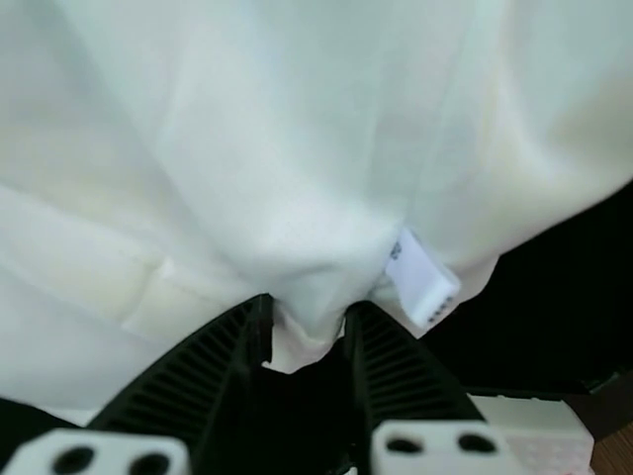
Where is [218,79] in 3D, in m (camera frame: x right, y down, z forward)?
(-0.026, -0.041, 0.120)

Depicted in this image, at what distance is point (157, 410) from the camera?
0.092 metres

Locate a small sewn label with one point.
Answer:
(422, 280)

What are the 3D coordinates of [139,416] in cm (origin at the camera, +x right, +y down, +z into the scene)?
(-3.5, 3.6, 9.0)

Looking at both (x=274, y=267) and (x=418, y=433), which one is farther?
(x=274, y=267)

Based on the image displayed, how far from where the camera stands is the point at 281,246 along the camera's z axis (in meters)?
0.134

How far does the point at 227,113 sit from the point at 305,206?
0.034 metres

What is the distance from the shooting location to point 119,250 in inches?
5.69

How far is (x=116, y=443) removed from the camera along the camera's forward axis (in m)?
0.078

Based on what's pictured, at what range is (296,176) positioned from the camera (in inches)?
5.12

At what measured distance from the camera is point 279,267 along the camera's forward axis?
13.8 centimetres

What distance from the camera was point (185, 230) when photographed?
143 mm

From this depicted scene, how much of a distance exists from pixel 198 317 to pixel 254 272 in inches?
1.08

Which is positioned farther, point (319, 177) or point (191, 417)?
point (319, 177)

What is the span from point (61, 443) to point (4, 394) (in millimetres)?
103

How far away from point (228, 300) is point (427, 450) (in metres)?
0.087

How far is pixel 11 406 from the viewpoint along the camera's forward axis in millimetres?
159
